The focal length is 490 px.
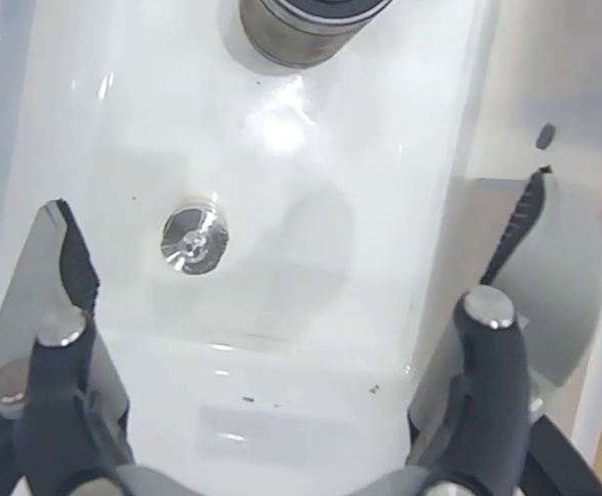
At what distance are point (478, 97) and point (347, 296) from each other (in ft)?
0.379

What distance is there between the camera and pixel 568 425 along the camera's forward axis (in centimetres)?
15.7

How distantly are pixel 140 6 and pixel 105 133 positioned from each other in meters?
0.057

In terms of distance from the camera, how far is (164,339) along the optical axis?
0.752 feet

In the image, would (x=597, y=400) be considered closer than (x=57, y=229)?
No

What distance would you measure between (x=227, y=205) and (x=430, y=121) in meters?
0.105

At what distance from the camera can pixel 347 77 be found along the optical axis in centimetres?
21.7

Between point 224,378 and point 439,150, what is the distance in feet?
0.484

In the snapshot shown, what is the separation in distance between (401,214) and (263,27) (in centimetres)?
11.0

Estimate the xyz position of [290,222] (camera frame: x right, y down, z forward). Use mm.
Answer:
(-6, -12, 227)

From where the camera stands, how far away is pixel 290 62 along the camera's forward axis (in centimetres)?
20.1

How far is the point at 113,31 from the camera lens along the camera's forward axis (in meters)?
0.196

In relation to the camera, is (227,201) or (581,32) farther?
(227,201)

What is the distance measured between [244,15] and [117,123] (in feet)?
0.237

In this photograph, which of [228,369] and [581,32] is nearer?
[581,32]

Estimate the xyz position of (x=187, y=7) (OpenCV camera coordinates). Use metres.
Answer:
(-0.051, -0.105, 0.200)

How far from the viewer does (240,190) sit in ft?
0.722

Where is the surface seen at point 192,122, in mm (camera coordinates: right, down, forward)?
(-50, -55, 210)

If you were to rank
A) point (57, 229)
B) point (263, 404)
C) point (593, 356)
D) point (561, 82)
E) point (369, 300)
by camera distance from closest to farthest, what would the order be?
1. point (57, 229)
2. point (593, 356)
3. point (561, 82)
4. point (263, 404)
5. point (369, 300)

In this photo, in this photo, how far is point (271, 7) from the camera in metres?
0.148

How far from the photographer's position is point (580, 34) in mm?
167

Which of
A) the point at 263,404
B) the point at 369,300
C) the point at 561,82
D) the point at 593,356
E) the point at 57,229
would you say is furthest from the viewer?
the point at 369,300

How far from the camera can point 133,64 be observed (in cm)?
20.1
